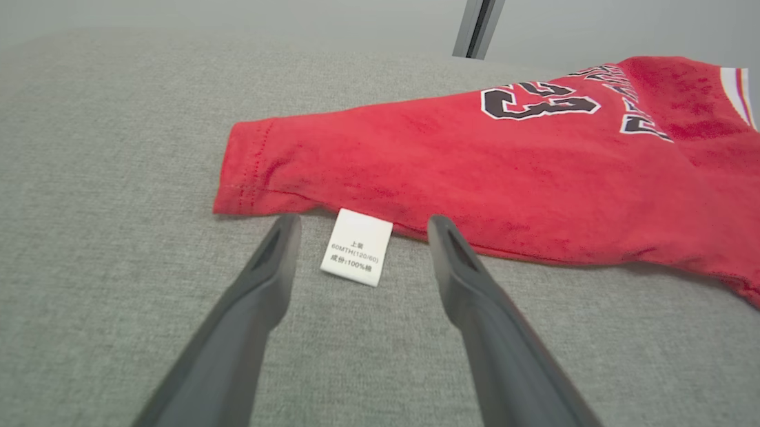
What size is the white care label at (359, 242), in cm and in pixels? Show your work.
Real span ≈ 3.1 cm
Endpoints: (348, 278), (368, 215)
Span in the image = √((368 - 348)² + (278 - 215)²) = 66 px
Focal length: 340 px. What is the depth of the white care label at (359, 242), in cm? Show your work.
Depth = focal length · real span / span in the image = 340 · 3.1 / 66 = 16.0 cm
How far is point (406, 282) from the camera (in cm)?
15.1
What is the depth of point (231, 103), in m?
0.242
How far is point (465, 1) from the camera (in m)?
0.623
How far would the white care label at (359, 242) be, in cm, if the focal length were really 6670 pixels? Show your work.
Depth = focal length · real span / span in the image = 6670 · 3.1 / 66 = 313.3 cm
